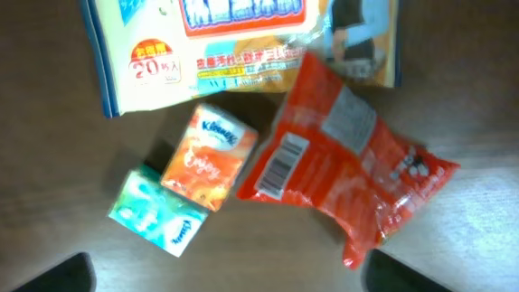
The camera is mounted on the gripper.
If my eyes are on the teal pack at pixel x=150, y=211 and I'm where the camera is, should I glance right or left to spot the red snack packet at pixel x=336, y=166?
right
If you cut the photo in half but wanted to keep the teal pack at pixel x=150, y=211, which half would you throw away, left or right?
right
If you trim the photo inward from its right edge, which gets cut off first, the red snack packet at pixel x=336, y=166 or the orange pack at pixel x=218, y=140?
the red snack packet
